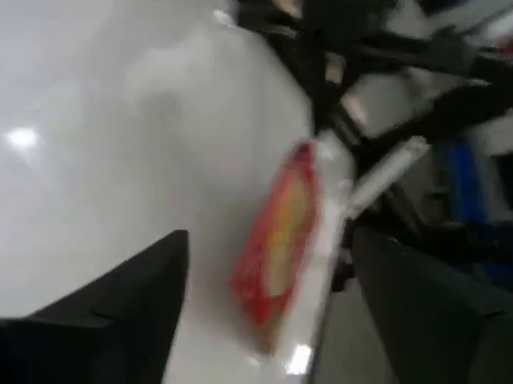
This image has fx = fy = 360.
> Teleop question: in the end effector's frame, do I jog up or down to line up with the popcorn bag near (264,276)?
down
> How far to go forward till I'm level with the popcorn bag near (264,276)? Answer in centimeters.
12.7
